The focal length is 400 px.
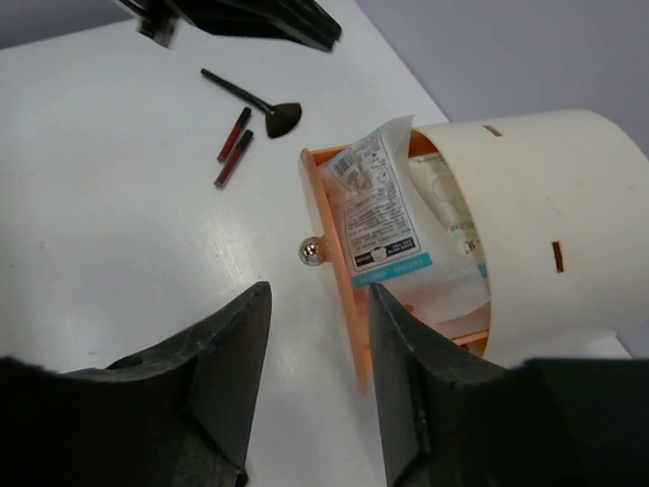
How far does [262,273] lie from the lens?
50.7cm

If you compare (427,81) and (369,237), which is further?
(427,81)

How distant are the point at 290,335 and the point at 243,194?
20.9cm

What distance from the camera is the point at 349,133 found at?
24.27 inches

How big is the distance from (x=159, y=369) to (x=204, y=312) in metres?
0.434

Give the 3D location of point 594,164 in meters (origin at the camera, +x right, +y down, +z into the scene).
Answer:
(0.199, -0.058, 0.300)

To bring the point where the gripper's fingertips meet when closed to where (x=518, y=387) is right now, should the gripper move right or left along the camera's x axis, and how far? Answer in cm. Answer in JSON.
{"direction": "right", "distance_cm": 2.3}

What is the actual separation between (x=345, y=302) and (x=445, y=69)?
0.486 m

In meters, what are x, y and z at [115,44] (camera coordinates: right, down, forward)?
(-0.371, -0.334, 0.669)

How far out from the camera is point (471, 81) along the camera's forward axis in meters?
0.564

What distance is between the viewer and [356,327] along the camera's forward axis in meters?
0.257

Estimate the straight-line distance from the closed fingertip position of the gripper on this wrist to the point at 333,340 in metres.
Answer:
0.342

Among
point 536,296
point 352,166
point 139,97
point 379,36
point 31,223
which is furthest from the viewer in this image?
point 379,36

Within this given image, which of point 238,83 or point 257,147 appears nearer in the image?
point 257,147

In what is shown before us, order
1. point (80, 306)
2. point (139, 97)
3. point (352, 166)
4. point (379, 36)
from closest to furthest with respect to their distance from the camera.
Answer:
point (352, 166) → point (80, 306) → point (139, 97) → point (379, 36)

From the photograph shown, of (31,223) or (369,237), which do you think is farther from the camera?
(31,223)

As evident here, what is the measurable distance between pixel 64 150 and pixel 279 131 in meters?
0.310

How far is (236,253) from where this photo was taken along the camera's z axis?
51.7 cm

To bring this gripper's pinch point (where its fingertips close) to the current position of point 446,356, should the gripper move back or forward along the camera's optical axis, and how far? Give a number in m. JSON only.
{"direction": "back", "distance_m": 0.069}

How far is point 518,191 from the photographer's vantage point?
0.284 m

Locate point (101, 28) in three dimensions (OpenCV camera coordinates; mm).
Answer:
(-402, -367, 683)

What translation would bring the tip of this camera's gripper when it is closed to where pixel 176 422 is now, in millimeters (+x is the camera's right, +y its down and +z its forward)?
(-19, 9, -88)

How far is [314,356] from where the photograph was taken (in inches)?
18.36

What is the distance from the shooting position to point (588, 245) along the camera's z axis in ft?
0.915

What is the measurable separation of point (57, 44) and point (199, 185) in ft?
1.267

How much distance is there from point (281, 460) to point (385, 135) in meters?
0.345

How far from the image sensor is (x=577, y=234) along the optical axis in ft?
0.913
